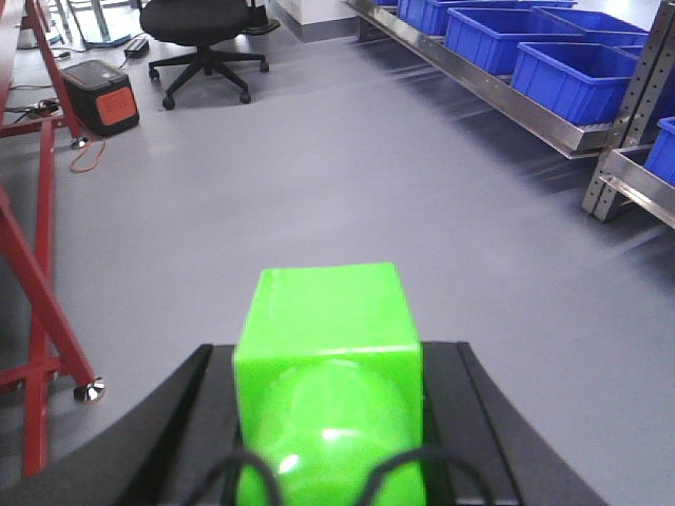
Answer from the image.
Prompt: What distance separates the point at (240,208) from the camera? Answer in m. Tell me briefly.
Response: About 1.93 m.

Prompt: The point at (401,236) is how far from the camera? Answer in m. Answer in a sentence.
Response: The depth is 1.80 m.

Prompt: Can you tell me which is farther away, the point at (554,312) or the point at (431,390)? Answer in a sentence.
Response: The point at (554,312) is farther.

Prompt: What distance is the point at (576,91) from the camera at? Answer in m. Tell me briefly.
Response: Around 1.61 m.

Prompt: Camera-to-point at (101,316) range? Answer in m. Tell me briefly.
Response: Estimated at 1.55 m.

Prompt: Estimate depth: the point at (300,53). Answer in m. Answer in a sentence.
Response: That's 2.97 m.

